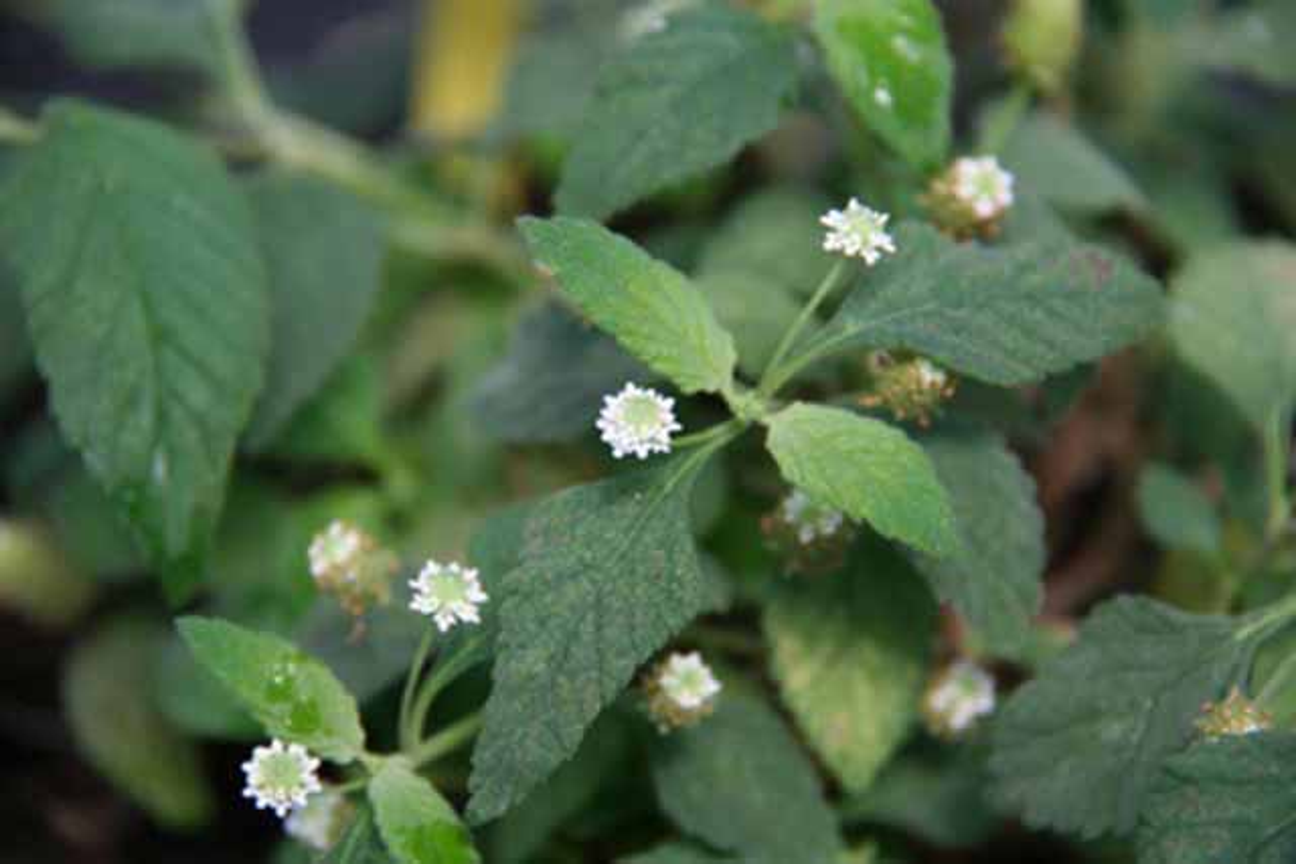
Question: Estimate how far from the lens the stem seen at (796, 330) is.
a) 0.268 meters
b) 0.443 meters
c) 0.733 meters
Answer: a)

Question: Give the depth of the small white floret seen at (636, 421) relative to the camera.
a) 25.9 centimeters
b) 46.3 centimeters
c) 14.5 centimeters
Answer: a)

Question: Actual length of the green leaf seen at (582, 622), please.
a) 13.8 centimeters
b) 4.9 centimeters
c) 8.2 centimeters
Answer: b)

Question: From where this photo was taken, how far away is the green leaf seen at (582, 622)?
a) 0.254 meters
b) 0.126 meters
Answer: a)

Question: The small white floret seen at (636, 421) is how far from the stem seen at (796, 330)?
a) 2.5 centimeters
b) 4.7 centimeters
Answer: a)

